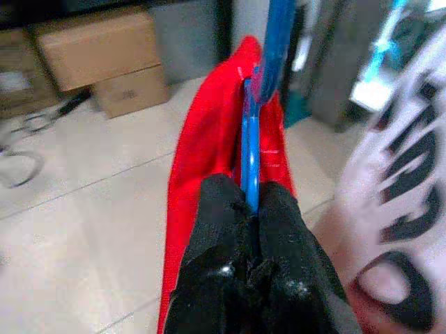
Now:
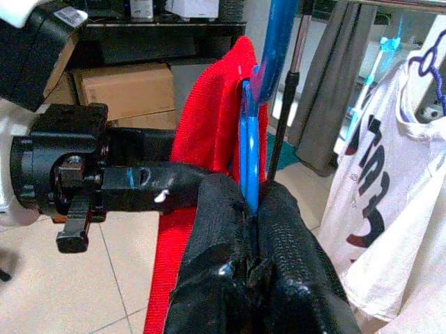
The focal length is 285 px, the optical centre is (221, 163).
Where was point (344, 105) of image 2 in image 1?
[367, 41]
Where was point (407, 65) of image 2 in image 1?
out of view
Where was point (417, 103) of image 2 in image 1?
out of view
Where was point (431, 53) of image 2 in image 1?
out of view
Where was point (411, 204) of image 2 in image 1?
out of view
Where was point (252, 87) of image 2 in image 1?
on the gripper
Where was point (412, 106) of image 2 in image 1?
out of view
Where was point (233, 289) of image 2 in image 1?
on the gripper
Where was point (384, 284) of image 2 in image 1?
out of view
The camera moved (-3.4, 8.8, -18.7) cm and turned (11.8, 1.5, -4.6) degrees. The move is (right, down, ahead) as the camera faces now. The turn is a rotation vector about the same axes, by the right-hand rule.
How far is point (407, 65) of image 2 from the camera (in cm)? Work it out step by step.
Match in image 1: out of view, so can't triangulate
Depth: about 49.8 cm
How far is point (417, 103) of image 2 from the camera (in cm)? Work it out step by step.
Match in image 1: out of view, so can't triangulate
Depth: about 46.0 cm
